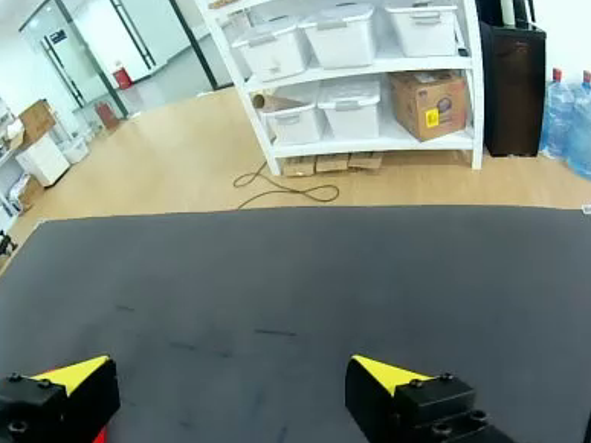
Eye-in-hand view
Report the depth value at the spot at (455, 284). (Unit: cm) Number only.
29.5
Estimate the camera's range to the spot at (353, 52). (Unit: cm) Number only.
113.9
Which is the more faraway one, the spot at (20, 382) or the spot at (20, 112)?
spot at (20, 112)
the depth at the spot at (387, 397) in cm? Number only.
7.9
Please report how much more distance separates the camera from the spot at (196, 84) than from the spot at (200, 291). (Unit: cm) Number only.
329.5
